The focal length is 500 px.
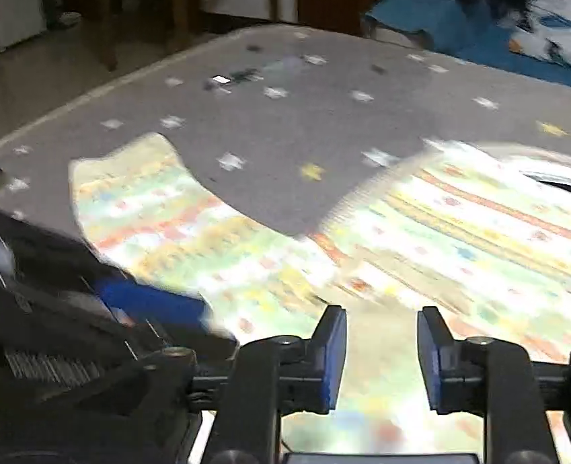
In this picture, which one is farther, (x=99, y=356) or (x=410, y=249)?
(x=410, y=249)

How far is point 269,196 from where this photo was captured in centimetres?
38.8

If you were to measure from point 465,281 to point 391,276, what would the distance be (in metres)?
0.046

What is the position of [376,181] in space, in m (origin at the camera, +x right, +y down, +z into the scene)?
(0.072, -0.040, 0.391)

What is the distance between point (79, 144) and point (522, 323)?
0.457 m

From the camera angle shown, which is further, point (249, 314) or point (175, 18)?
point (175, 18)

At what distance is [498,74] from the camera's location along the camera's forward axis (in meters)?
0.562

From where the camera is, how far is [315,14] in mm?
2596

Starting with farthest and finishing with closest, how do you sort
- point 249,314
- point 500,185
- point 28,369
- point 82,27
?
point 82,27 > point 500,185 > point 249,314 > point 28,369

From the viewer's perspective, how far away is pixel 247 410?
0.073m

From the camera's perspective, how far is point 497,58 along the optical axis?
4.863 feet

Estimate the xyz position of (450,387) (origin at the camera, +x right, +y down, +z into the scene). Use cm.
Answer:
(3.0, 3.0, 8.8)

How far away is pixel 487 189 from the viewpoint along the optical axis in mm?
369

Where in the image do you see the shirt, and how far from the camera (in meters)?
(515, 243), 0.319 meters

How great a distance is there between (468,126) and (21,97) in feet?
9.588

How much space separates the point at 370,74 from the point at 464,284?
1.177ft

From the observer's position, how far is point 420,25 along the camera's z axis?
1349 mm

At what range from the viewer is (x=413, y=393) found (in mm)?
220
